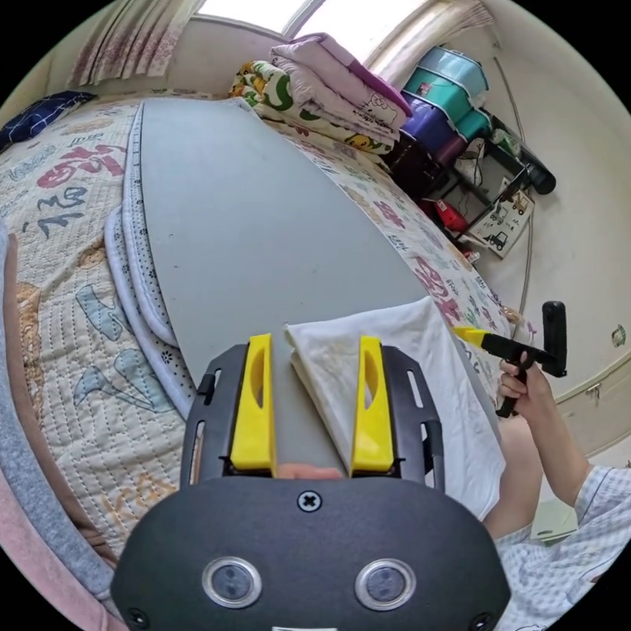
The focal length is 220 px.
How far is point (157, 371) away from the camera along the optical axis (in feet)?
0.523

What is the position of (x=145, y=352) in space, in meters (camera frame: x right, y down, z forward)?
(-0.159, 0.032, 0.162)

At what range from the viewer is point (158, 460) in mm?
123

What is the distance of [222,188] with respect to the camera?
311mm

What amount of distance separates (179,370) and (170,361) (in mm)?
12

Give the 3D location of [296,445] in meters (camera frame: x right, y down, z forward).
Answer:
(-0.016, 0.111, 0.163)

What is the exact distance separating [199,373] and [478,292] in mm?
1219

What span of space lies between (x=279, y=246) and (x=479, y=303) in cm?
97.4

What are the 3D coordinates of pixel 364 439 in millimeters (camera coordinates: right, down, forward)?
(17, 42, 65)

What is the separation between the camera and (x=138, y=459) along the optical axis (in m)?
0.114

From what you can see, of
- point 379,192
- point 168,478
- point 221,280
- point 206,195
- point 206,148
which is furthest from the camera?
point 379,192

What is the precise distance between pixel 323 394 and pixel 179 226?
0.261 meters

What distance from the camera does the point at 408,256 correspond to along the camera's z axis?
0.595 m

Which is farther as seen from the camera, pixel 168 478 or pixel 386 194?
pixel 386 194

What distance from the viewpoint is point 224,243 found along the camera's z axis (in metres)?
0.249

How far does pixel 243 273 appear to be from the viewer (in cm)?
23.8

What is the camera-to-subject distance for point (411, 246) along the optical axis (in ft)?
2.187

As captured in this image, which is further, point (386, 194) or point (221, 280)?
point (386, 194)

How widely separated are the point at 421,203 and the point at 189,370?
2435 millimetres

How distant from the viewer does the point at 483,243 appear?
1758mm

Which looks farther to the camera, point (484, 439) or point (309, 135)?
point (309, 135)

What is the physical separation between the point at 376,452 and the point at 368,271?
348 mm

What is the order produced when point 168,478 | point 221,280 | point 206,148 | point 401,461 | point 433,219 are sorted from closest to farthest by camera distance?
1. point 401,461
2. point 168,478
3. point 221,280
4. point 206,148
5. point 433,219
